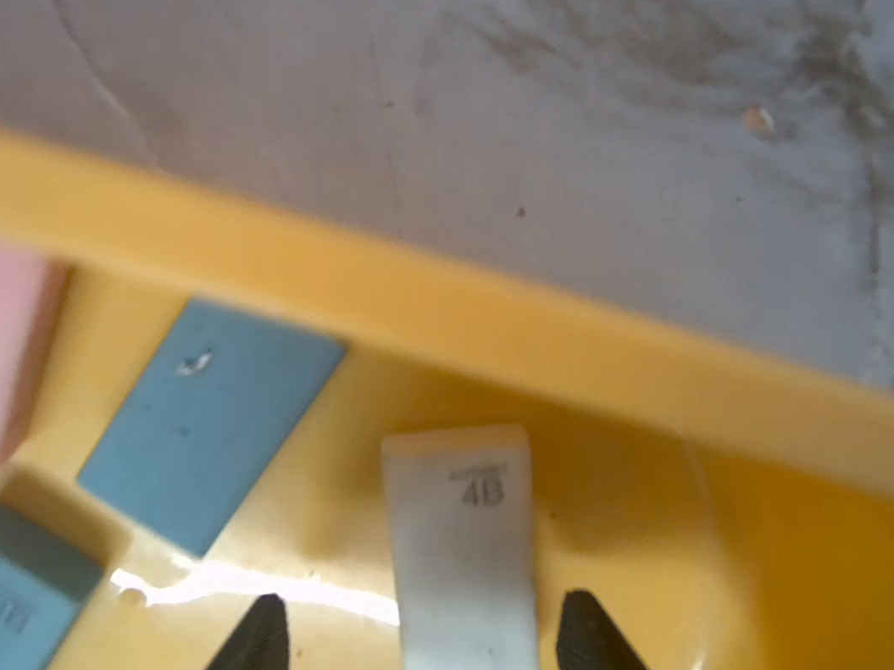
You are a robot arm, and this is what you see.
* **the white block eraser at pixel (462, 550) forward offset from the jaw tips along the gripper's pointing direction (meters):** 0.005
